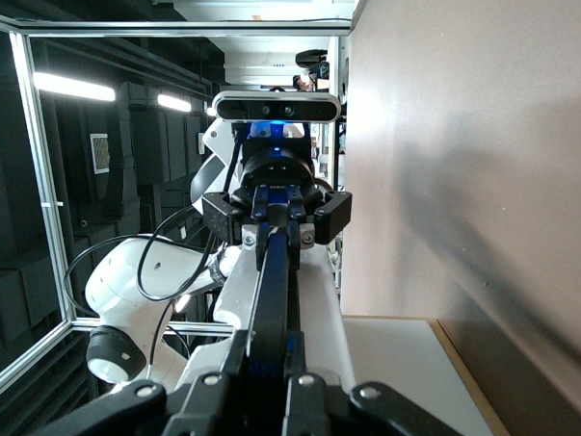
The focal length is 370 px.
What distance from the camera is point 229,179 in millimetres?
349

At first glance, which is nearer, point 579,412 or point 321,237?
point 579,412

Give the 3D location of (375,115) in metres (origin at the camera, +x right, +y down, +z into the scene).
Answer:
(0.176, -0.213, 0.768)

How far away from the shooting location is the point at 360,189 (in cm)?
95.7

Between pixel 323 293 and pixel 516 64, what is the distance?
19.9 cm

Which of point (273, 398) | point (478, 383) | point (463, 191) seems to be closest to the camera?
point (273, 398)

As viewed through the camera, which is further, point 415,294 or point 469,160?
point 415,294

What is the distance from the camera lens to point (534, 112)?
0.23 m

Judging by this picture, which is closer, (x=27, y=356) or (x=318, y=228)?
(x=318, y=228)

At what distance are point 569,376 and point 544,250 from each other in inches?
2.69

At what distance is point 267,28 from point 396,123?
84.8 centimetres

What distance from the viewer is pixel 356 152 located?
1059mm

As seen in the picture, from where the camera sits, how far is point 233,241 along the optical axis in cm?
27.9

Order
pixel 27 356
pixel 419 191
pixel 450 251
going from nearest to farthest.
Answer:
1. pixel 450 251
2. pixel 419 191
3. pixel 27 356

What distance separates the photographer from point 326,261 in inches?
10.76

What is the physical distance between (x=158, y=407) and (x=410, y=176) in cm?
45.3

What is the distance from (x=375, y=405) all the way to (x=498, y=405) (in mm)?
220

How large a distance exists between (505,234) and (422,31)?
307mm

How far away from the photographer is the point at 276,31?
4.074ft

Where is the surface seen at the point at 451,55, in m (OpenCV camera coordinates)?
(0.157, -0.159, 0.358)

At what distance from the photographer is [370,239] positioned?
0.81 m

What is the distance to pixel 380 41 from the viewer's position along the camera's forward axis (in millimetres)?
722

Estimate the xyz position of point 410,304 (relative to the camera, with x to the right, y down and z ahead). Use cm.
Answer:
(16.0, 11.5, 49.3)
